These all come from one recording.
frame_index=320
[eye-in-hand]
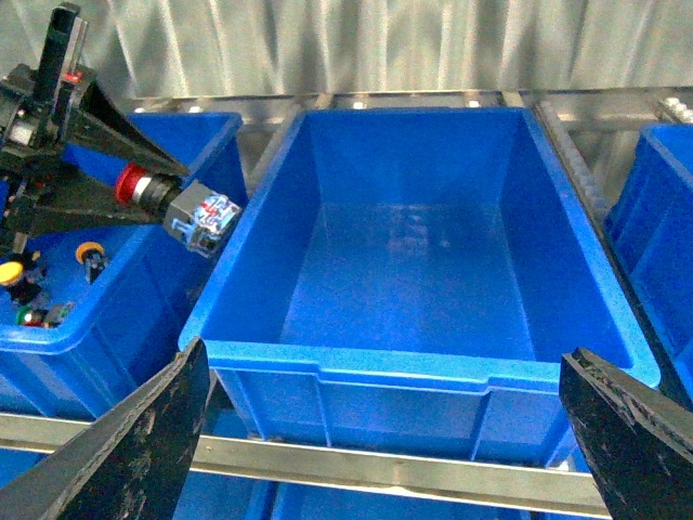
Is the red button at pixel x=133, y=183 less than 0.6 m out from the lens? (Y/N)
Y.
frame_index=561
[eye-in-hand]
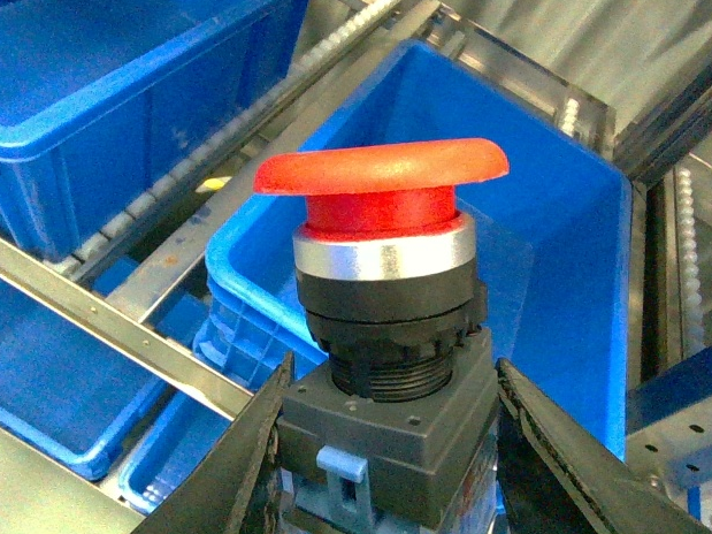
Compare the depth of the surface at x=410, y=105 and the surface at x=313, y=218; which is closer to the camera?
The surface at x=313, y=218.
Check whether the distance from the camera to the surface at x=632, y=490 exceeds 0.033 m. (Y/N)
Y.
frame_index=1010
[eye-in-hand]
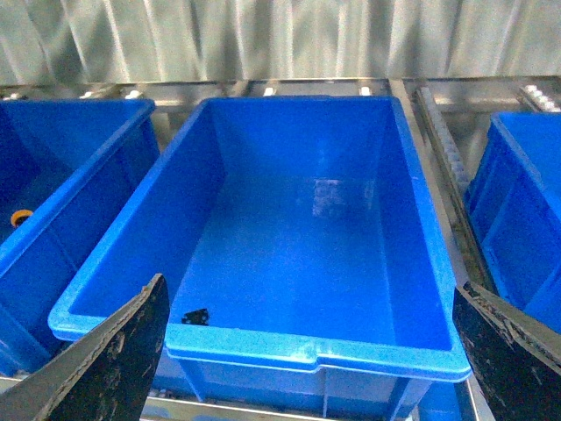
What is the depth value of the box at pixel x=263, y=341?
Roughly 0.269 m.
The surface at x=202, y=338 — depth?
Roughly 0.275 m.
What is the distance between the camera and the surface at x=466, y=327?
Roughly 0.093 m.
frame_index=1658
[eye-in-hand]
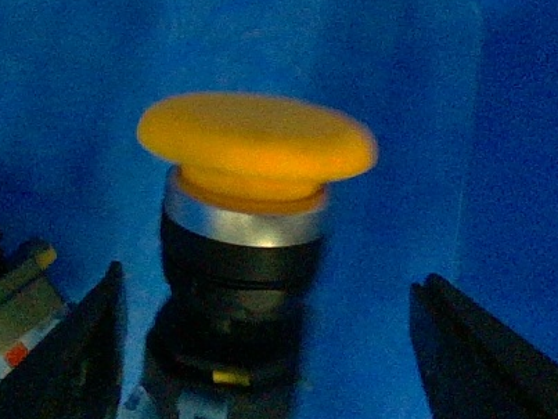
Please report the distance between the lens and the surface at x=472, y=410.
Roughly 0.087 m.
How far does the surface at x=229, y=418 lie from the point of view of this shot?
Roughly 0.098 m.
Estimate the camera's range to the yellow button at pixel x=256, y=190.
Roughly 0.091 m.
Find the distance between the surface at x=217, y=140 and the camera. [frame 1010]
Roughly 0.726 m.
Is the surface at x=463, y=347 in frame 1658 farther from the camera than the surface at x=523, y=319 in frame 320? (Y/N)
N.
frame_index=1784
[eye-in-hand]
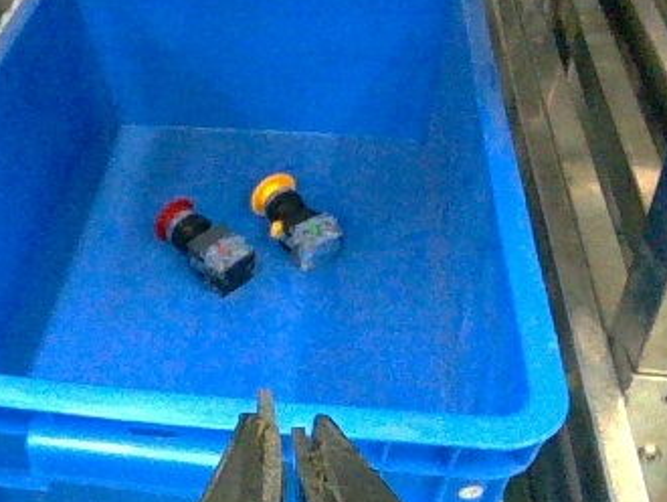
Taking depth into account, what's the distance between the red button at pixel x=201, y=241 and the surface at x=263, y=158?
Roughly 0.155 m.
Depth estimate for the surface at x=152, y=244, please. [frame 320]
Roughly 0.415 m.
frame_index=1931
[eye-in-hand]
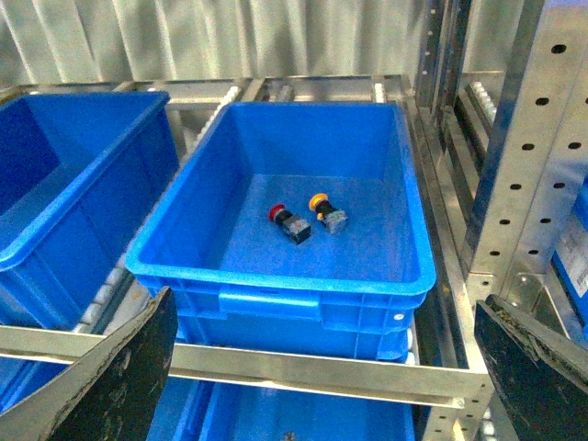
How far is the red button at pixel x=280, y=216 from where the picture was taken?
Roughly 0.657 m.
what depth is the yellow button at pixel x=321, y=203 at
Roughly 0.680 m.
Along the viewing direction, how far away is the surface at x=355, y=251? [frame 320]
Roughly 0.700 m.
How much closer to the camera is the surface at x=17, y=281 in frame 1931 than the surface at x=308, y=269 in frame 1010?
0.113 m.
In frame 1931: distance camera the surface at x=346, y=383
Roughly 0.454 m.
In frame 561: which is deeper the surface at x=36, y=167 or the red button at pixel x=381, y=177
The surface at x=36, y=167.
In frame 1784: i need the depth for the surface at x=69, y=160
Roughly 0.633 m.
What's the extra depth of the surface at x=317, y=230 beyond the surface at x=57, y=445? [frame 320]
Roughly 0.297 m.
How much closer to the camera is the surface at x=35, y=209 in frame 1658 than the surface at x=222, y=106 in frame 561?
0.383 m.
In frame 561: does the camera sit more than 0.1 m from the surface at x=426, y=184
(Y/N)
N.
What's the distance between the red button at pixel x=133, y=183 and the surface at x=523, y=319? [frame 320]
Roughly 0.489 m.
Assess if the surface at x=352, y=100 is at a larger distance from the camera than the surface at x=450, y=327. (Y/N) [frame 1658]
Y.
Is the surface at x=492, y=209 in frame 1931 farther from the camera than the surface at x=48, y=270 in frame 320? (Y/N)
N.
